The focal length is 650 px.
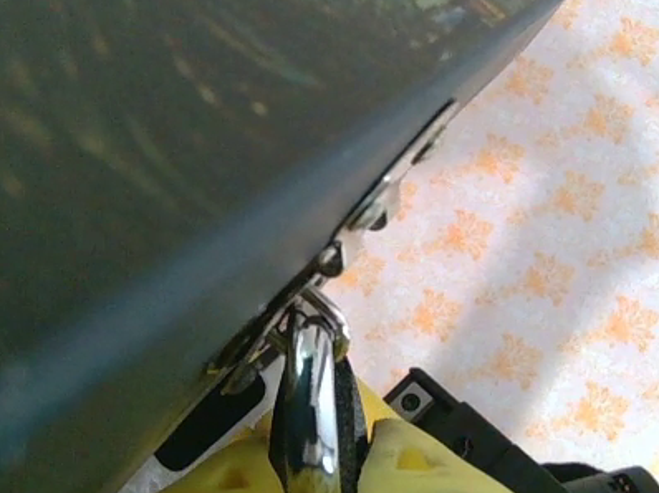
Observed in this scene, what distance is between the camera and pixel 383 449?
0.284ft

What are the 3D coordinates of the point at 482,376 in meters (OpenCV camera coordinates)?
(0.160, 0.136, 0.684)

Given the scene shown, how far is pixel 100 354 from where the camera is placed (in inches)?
1.98

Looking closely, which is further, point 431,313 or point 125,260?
point 431,313

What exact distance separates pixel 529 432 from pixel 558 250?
0.192m

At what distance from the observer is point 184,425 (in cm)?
20.4

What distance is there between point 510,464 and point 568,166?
585 mm

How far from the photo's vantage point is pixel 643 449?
649 millimetres

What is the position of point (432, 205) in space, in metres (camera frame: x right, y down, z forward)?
(0.114, -0.045, 0.723)

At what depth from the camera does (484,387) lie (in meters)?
0.682

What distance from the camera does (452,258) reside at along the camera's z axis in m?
0.710

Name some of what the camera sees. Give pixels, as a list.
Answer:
- padlock (308, 419)
- box (47, 88)

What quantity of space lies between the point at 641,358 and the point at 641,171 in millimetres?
197

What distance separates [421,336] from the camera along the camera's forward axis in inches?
27.62

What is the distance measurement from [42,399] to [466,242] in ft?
2.249

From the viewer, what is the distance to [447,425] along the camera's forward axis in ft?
0.638

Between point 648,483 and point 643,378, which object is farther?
point 643,378

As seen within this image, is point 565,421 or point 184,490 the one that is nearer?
point 184,490
